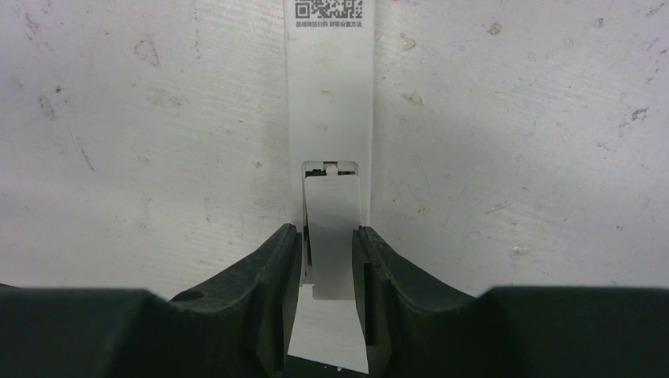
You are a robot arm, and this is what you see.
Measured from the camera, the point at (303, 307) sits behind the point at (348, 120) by 0.051 m.
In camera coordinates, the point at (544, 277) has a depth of 0.181 m.
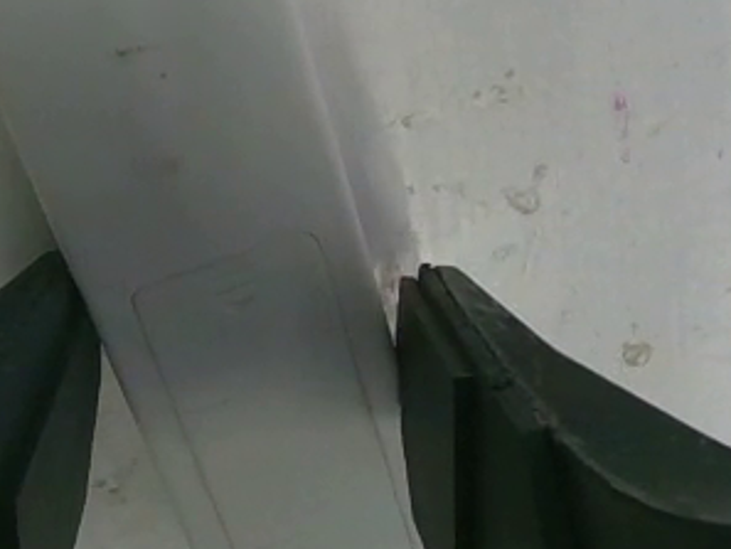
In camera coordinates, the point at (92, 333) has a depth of 0.139 m.
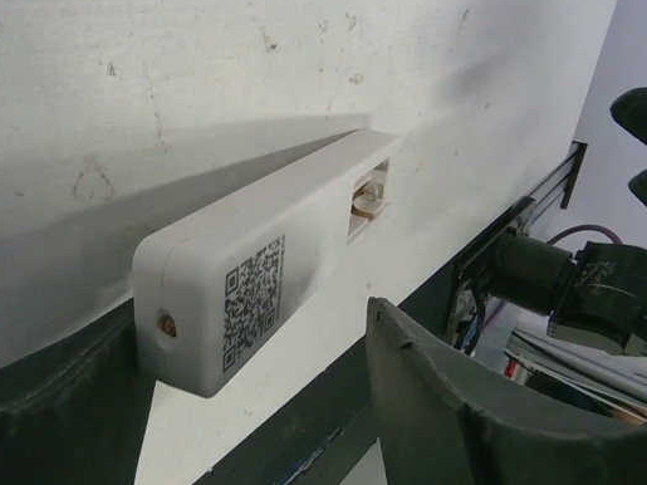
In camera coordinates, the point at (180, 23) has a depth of 0.138 m.
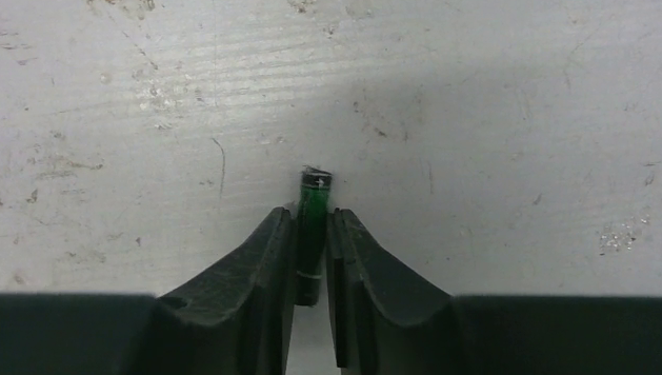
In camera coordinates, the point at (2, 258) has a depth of 0.154 m.
